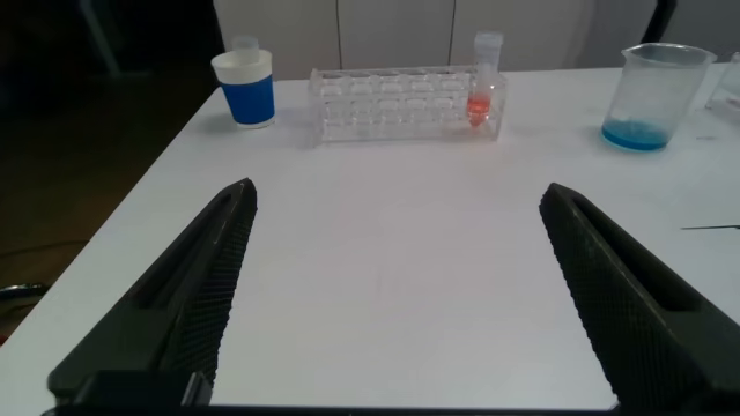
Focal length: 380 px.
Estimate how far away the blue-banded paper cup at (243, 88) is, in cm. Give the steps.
Physical size ≈ 10.5 cm
Opposite edges: (240, 49), (246, 127)
Apparent size = √((246 - 240)² + (127 - 49)²) = 78 px
Distance = focal length × physical size / apparent size = 380 × 10.5 / 78 = 51.2 cm
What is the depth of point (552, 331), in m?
0.26
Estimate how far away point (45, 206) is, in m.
1.69
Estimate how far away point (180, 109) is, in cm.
245.5
